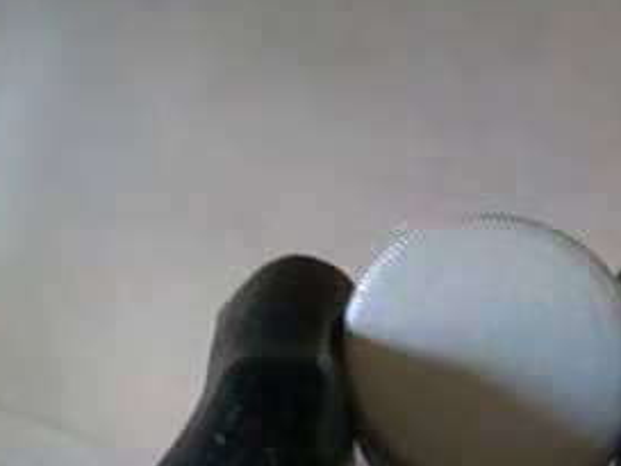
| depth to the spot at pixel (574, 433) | 7.6 centimetres |
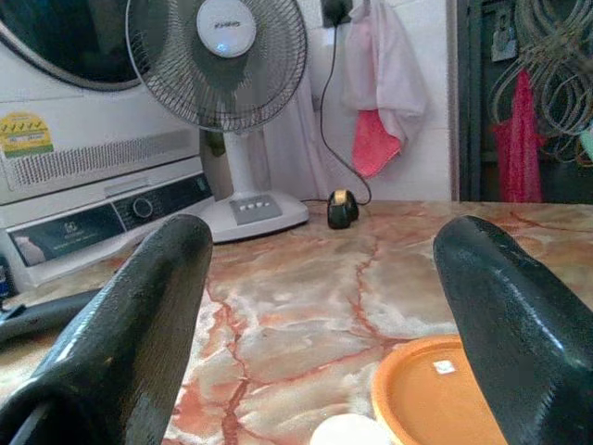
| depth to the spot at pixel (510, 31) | 86.2 centimetres |
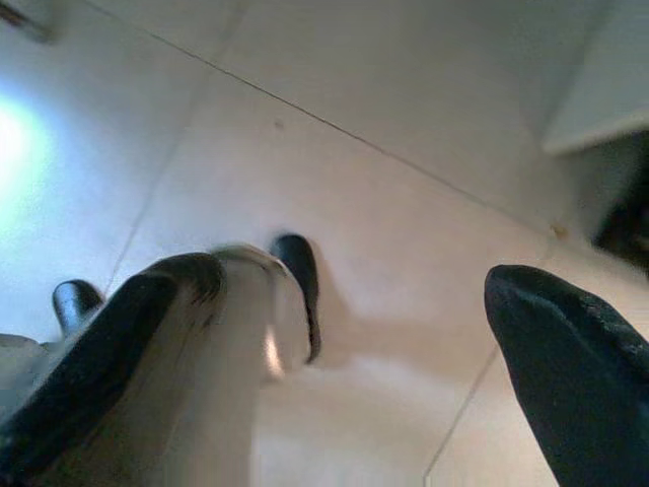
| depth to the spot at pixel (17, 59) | 61.8 centimetres |
